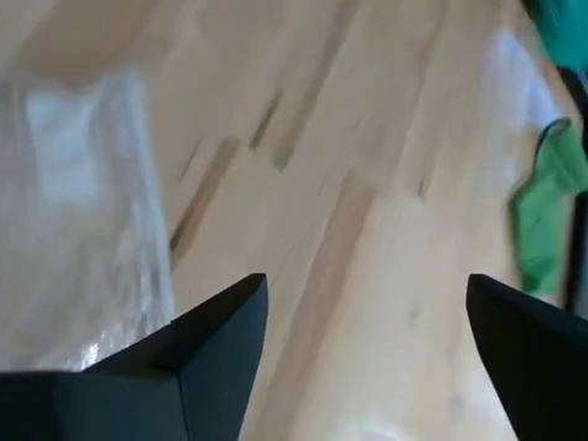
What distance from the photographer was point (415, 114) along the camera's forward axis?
0.326 metres

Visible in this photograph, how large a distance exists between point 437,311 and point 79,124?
28.7 cm

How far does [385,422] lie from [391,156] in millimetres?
199

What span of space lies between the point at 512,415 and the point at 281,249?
0.561ft

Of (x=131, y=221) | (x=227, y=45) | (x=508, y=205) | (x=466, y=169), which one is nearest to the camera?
(x=131, y=221)

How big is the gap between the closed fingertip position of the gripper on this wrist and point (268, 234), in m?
0.134

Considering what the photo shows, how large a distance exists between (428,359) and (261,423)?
0.517 feet

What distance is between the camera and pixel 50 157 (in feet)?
0.579

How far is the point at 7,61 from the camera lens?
171 millimetres

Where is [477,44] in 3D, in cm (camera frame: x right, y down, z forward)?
(19.1, -18.3, 39.4)

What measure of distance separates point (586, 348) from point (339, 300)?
0.207 meters

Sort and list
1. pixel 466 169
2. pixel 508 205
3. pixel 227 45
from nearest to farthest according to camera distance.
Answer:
pixel 227 45, pixel 466 169, pixel 508 205

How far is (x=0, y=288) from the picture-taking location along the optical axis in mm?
164

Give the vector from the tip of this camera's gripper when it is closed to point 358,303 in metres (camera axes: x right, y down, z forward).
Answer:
(0.024, 0.039, 0.167)

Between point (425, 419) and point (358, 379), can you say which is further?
point (425, 419)

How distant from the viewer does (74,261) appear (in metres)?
0.179

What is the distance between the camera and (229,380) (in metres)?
0.080

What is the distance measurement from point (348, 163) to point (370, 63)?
8.5 centimetres

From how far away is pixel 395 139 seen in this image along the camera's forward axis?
1.009ft

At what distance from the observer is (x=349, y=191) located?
0.905 feet

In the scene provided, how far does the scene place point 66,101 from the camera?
0.182 meters

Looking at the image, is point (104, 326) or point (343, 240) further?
point (343, 240)

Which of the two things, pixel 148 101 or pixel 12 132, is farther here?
pixel 148 101

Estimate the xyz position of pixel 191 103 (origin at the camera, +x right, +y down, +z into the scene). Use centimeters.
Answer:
(-5.3, -6.1, 21.4)

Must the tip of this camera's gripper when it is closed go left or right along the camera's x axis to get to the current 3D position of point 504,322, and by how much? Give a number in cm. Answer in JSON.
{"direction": "right", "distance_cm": 2.4}

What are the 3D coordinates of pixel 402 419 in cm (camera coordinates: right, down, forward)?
(8.3, 15.2, 29.4)

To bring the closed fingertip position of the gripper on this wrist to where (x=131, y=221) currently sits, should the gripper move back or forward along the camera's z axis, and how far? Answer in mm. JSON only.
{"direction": "forward", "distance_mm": 86}
